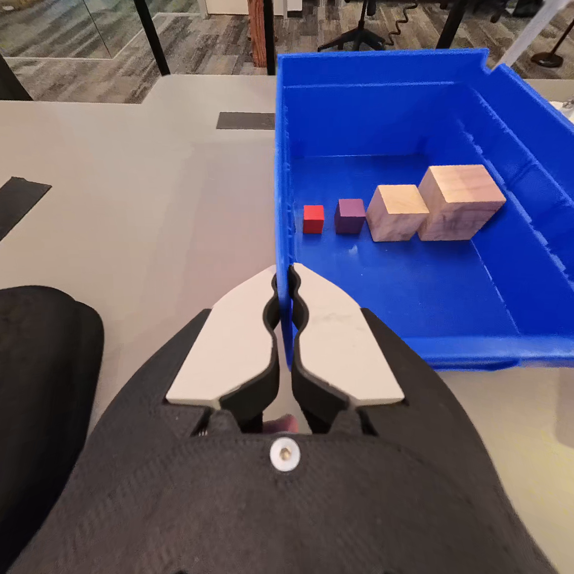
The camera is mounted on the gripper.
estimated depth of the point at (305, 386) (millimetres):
69
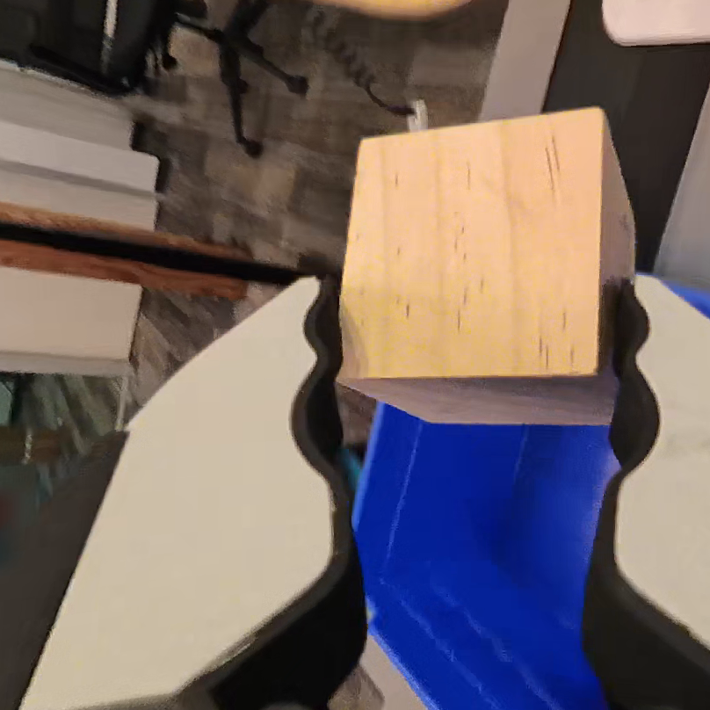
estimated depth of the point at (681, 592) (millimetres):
66
